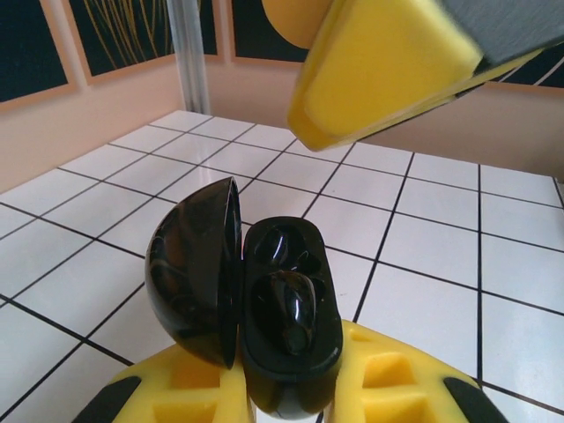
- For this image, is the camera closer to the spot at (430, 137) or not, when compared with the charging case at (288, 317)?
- no
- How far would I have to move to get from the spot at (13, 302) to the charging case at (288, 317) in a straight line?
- 367 millimetres
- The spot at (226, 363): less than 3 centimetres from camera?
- no
